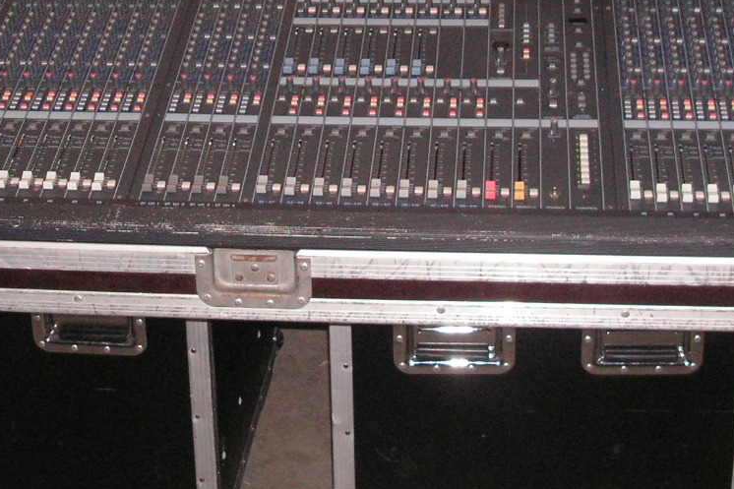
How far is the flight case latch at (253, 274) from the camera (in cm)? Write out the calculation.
Opposite edges: (195, 278), (311, 281)
Real size ≈ 11.8 cm
Size in the image = √((311 − 195)² + (281 − 278)²) = 116 px
Focal length ≈ 1730 px
Depth = focal length × real size / size in the image = 1730 × 11.8 / 116 = 176.0 cm
